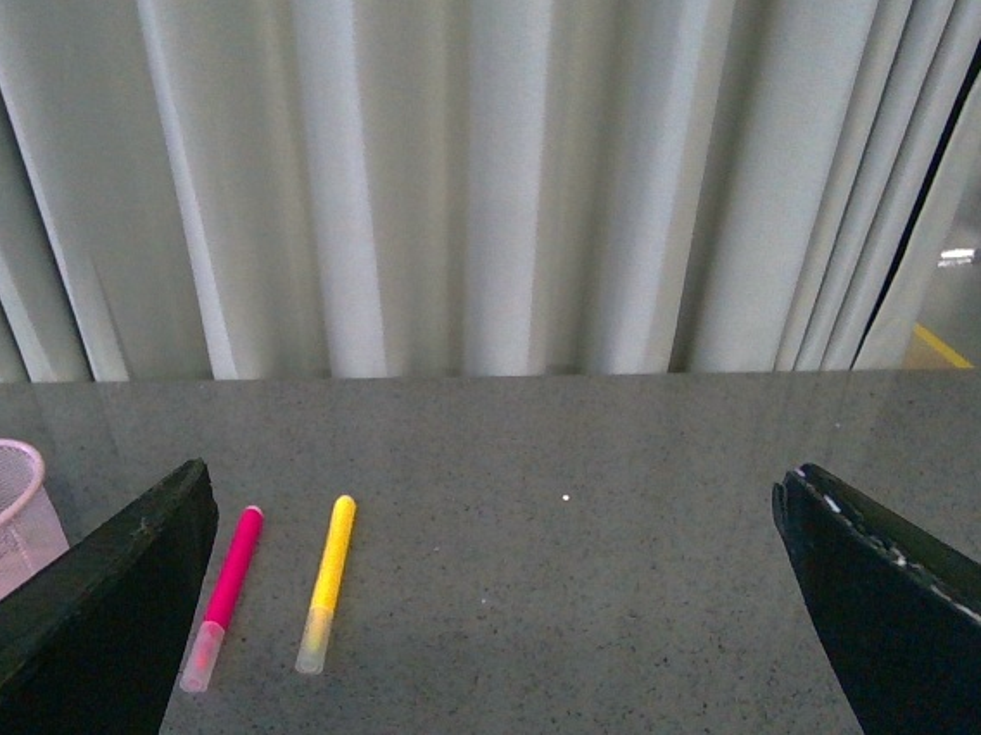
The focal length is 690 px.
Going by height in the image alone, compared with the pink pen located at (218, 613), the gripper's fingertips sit higher.
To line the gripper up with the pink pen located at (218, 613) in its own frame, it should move 14 cm to the left and 29 cm down.
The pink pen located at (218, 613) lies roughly 37 cm from the fingertips.
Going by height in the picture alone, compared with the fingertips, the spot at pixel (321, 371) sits higher.
